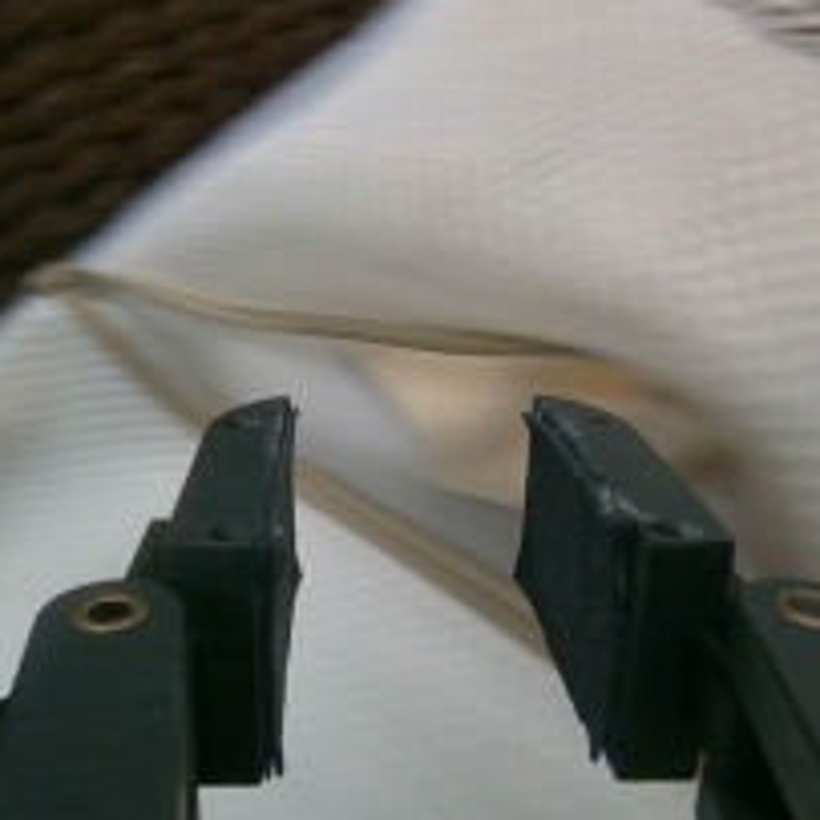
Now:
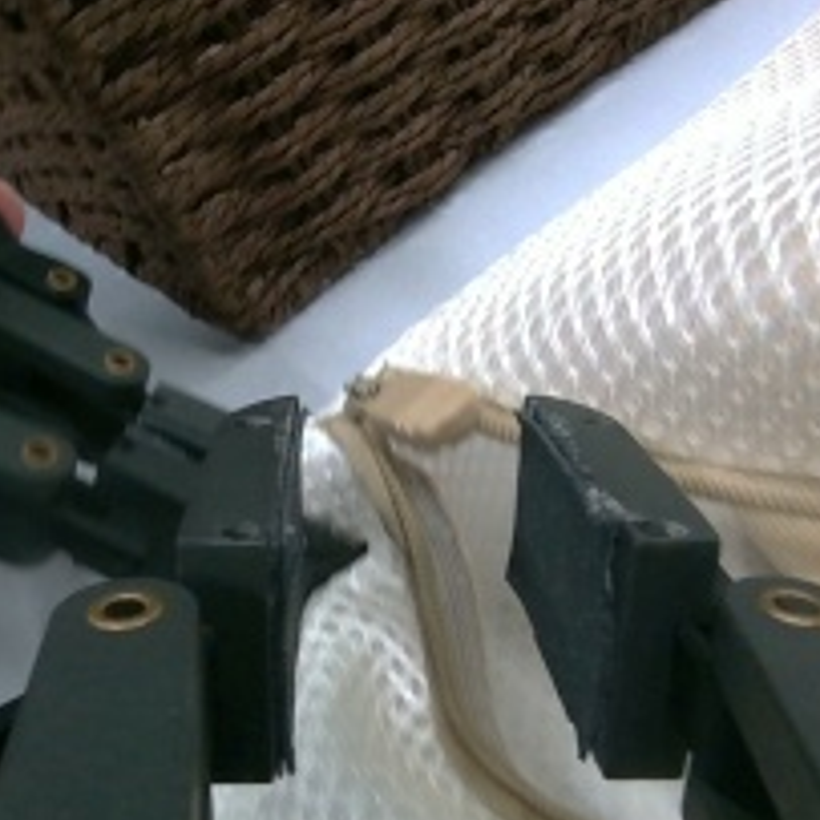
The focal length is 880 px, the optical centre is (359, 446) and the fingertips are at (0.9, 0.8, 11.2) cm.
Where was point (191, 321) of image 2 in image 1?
out of view
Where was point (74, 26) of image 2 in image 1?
out of view
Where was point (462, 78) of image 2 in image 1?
[116, 122]
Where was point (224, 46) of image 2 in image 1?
out of view
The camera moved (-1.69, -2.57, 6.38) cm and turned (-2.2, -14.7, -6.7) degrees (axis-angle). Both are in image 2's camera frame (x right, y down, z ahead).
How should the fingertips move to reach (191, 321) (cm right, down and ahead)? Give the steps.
In image 1: out of view, so can't triangulate
Estimated depth ≈ 24.1 cm
Right of the camera = (x − centre x) × depth / focal length = (191 − 359) × 24.1 / 880 = -4.6 cm
Down from the camera = (y − centre y) × depth / focal length = (321 − 446) × 24.1 / 880 = -3.4 cm
From the fingertips = (right, down, depth) − fingertips = (-4.6, -3.4, 24.1) − (0.9, 0.8, 11.2) = (-5.5, -4.2, 12.9) cm
Would closing now pinch that exact spot? no
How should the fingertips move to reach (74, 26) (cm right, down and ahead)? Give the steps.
In image 1: out of view, so can't triangulate
Estimated depth ≈ 16.4 cm
Right of the camera = (x − centre x) × depth / focal length = (74 − 359) × 16.4 / 880 = -5.3 cm
Down from the camera = (y − centre y) × depth / focal length = (26 − 446) × 16.4 / 880 = -7.8 cm
From the fingertips = (right, down, depth) − fingertips = (-5.3, -7.8, 16.4) − (0.9, 0.8, 11.2) = (-6.2, -8.6, 5.2) cm
Would closing now pinch that exact spot? no
